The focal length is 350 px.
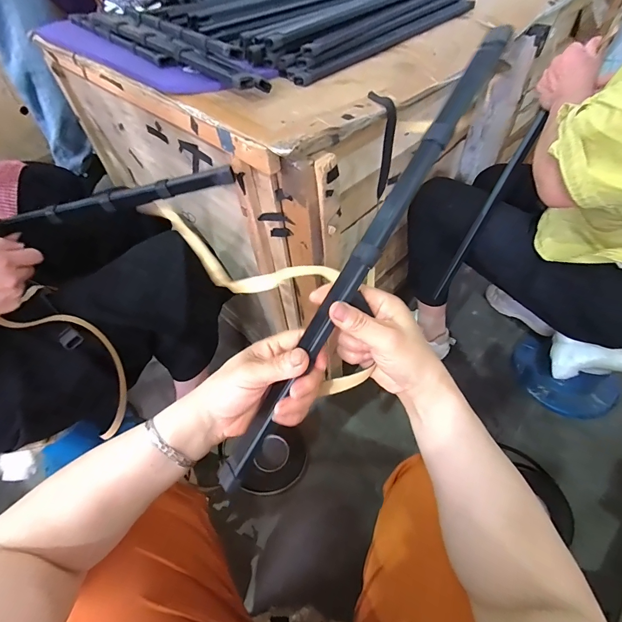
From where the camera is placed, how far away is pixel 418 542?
0.34 metres

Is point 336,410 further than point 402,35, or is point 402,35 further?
point 336,410

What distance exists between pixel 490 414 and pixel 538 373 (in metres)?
0.17

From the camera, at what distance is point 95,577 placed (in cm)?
31.6

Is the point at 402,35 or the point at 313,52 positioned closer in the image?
the point at 313,52

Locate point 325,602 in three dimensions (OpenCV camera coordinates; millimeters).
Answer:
(26, 514, 623)

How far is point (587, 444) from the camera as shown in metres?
0.76

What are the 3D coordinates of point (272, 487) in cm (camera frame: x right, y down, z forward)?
(-8.3, 37.7, 75.4)

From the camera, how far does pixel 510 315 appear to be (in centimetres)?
96.3

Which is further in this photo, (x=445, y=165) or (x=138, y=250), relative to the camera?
(x=445, y=165)

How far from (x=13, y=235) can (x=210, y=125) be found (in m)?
0.33

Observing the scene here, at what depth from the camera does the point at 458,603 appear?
299 millimetres

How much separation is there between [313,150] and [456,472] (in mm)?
354

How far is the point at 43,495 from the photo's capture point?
288mm

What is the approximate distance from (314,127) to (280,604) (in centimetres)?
77.3

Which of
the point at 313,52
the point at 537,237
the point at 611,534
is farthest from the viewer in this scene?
the point at 611,534

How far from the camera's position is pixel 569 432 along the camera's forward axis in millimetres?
779

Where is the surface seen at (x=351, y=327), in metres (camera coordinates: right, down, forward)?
(0.033, 0.013, 0.287)

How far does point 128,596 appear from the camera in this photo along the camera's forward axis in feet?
1.04

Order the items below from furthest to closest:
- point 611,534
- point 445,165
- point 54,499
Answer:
point 445,165
point 611,534
point 54,499

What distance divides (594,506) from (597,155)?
669mm

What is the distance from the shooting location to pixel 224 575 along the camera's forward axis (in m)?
0.40

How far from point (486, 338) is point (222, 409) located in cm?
86.3
